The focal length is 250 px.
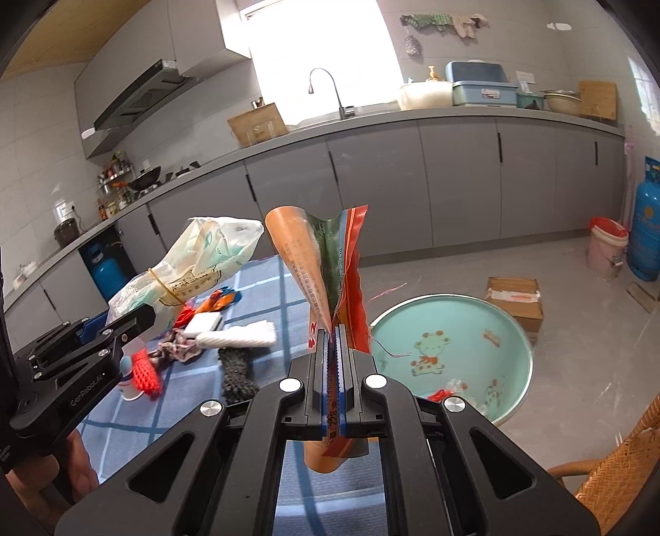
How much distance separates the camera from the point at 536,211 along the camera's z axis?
1.020 meters

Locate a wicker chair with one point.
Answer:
[615,466]

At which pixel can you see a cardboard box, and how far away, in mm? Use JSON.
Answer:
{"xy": [514, 295], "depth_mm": 695}

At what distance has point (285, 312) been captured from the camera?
40.3 cm

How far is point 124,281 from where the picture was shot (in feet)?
5.279

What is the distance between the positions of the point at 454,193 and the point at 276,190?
0.879 meters

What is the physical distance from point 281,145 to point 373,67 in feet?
2.926

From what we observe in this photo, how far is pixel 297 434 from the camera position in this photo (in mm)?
68

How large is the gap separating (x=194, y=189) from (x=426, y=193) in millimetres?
1243

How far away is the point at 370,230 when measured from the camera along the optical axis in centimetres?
126.4

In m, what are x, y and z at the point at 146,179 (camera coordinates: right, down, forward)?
(-1.364, -0.687, 1.488)

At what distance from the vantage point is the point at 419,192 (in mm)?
1117

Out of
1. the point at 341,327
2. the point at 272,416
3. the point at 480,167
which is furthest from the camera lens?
the point at 480,167

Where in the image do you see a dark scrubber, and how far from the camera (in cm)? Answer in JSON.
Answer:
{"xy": [237, 371], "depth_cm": 27.3}

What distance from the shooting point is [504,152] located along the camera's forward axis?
0.910 metres

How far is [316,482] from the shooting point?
0.547 feet

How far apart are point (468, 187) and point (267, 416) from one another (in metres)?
1.290

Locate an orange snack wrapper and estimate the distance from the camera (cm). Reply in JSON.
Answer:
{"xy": [322, 263], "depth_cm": 13.6}

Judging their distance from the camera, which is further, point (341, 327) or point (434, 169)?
point (434, 169)

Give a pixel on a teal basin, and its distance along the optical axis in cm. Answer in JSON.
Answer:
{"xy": [507, 329], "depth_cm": 26.9}

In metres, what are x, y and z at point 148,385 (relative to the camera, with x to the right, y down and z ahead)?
(-0.258, 0.166, 0.274)
